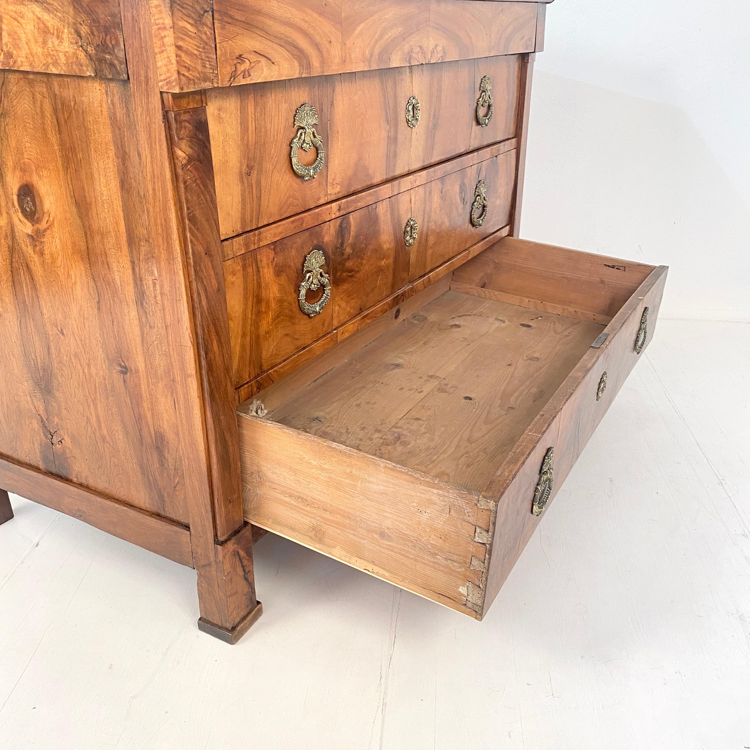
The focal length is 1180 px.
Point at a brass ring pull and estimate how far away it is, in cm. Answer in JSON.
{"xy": [307, 142], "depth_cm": 173.1}
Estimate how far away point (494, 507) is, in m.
1.521
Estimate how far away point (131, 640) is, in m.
1.887
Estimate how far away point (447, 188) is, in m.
2.215
